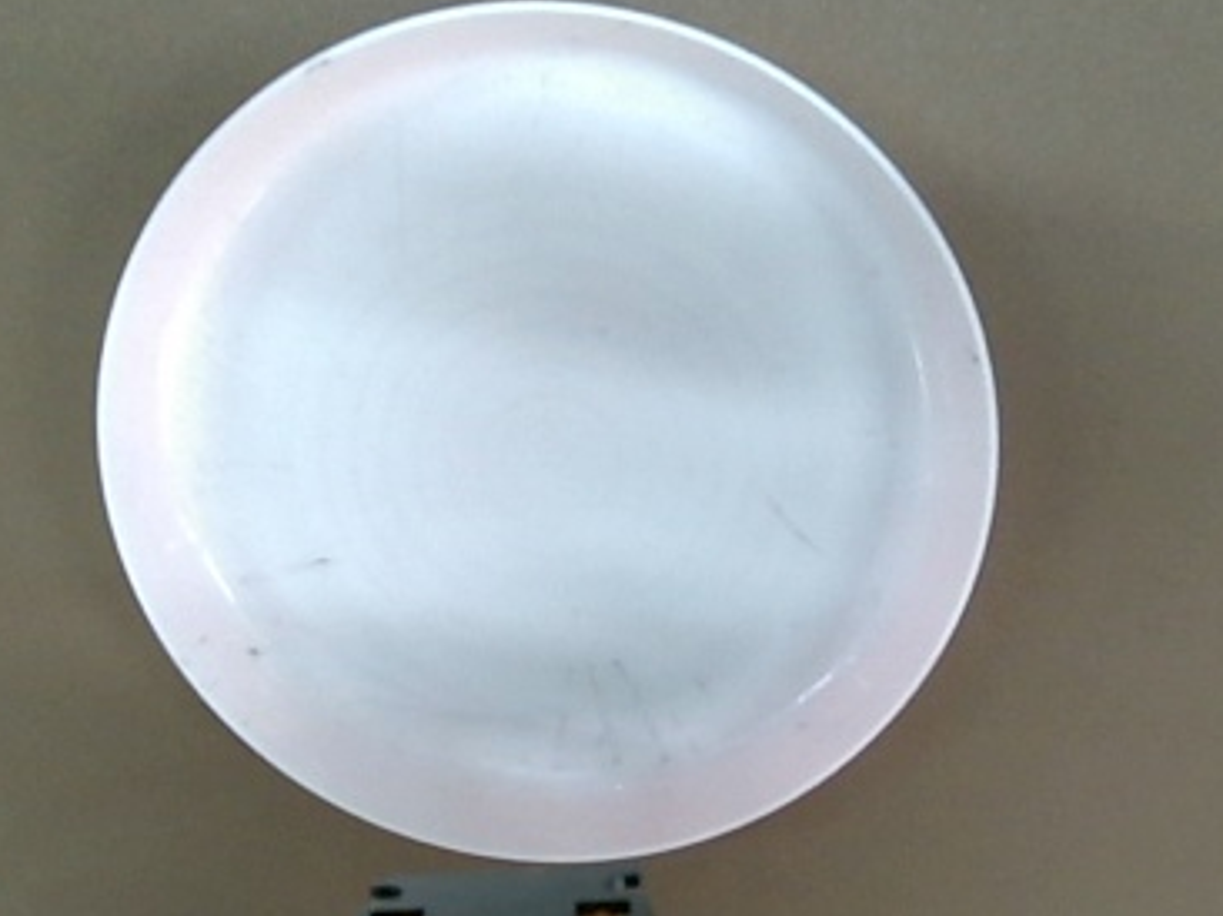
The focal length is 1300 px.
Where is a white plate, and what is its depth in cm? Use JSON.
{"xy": [549, 426], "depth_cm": 27.9}
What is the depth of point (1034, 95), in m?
0.25
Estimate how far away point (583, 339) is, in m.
0.27
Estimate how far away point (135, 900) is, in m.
0.34
